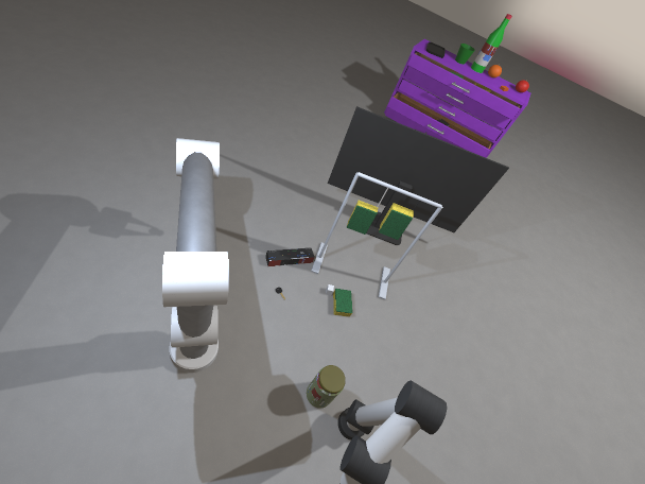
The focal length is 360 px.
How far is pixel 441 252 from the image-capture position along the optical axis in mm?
1719

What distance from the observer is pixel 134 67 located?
1977 mm

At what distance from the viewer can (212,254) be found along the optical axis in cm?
71.1

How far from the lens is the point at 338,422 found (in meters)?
1.089

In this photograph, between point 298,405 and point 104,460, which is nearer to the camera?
point 104,460

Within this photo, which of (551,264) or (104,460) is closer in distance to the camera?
(104,460)

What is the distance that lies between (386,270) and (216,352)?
2.520 ft

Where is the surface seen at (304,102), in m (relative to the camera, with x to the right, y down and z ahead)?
(-0.108, -0.871, 2.241)

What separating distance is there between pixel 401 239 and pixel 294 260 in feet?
1.835

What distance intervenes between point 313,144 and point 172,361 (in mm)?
1336

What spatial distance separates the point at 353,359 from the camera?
124.9cm

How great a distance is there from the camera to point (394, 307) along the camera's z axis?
143.7cm

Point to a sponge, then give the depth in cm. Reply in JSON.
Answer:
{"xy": [362, 217], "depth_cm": 122.8}

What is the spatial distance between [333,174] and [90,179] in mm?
980

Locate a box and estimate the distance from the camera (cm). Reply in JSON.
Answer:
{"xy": [290, 257], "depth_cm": 139.9}

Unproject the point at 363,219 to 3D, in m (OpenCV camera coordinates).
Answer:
(0.140, -0.078, 1.234)

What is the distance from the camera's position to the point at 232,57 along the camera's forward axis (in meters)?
2.346

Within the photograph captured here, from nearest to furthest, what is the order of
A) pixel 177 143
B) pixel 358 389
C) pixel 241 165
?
pixel 177 143, pixel 358 389, pixel 241 165

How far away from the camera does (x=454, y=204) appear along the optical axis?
152.1 centimetres

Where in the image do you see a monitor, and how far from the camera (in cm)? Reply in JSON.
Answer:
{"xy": [412, 172], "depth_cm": 146.2}
